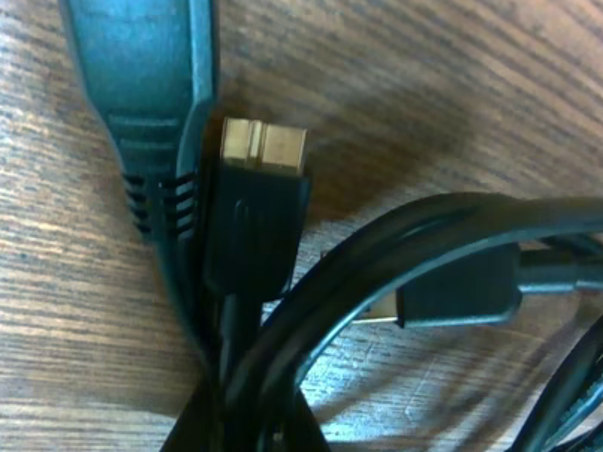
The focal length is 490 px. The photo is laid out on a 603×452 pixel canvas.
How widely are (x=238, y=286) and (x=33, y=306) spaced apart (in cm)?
3.2

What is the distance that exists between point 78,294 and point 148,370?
0.021 m

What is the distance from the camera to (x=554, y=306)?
127mm

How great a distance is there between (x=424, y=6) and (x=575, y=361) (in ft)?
0.321

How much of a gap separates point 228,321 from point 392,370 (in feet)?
0.168

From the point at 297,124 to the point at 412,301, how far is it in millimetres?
33

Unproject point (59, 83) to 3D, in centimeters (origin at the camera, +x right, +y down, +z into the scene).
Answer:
(-3.2, -1.9, 6.1)

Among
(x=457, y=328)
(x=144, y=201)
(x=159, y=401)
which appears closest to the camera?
(x=144, y=201)

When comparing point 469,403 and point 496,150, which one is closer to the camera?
point 496,150

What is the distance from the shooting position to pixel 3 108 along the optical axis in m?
0.059

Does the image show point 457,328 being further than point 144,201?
Yes

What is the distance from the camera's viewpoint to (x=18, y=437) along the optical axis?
81mm

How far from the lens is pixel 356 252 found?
74 millimetres

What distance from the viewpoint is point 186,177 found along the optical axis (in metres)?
0.061

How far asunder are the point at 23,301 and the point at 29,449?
3.2 centimetres

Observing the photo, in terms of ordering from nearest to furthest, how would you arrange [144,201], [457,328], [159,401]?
[144,201], [159,401], [457,328]

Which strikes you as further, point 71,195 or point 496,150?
point 496,150

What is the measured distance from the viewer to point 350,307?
2.84 inches

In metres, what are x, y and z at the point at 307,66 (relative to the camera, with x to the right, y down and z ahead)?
(0.001, -0.024, 0.074)

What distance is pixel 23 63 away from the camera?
58mm

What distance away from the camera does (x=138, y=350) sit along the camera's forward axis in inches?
3.28

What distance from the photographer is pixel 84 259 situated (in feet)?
0.237

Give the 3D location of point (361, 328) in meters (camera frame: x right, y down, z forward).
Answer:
(0.012, 0.021, 0.103)
